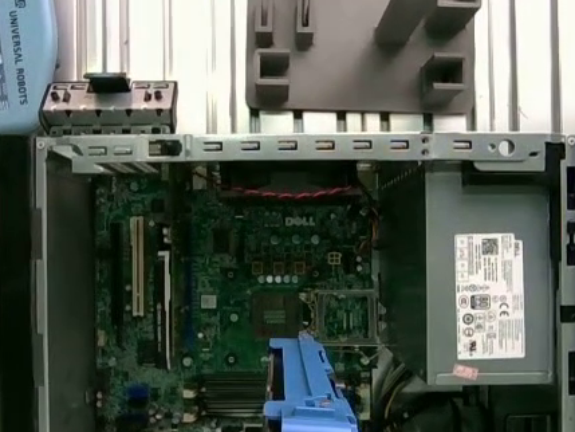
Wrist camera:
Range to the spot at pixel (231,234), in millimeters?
467 millimeters.
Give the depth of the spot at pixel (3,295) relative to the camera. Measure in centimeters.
30.6 centimeters.
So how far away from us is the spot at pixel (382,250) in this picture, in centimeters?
45.9 centimeters.
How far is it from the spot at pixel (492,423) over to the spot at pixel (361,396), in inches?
4.8 inches.
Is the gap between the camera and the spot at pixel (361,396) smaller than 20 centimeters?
No.
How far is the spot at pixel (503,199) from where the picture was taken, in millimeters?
333 millimeters.
